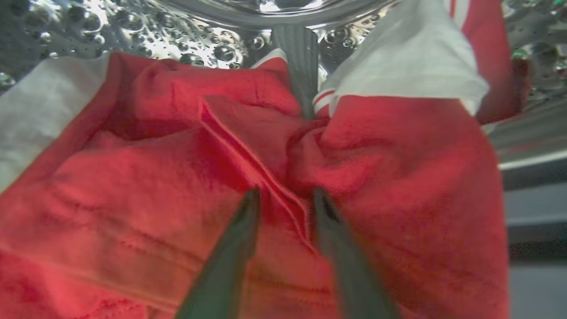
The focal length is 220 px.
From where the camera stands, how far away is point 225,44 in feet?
0.851

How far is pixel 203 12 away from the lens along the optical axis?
25.5 cm

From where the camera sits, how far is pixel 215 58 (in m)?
0.253

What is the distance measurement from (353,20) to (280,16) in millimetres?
89

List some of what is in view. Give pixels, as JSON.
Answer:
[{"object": "bright red soft fabric clothes", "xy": [177, 186]}]

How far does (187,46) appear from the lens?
0.243 m

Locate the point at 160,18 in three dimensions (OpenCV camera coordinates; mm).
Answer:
(-135, -165, 232)

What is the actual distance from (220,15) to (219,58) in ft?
0.189

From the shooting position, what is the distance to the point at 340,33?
24.9cm

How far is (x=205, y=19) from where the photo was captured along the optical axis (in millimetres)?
255

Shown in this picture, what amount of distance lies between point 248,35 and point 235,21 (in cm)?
2.3

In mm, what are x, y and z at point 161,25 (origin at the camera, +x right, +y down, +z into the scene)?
(-134, -157, 232)

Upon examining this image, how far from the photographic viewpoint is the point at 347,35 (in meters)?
0.247

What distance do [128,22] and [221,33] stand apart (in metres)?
0.097

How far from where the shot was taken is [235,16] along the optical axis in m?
0.263
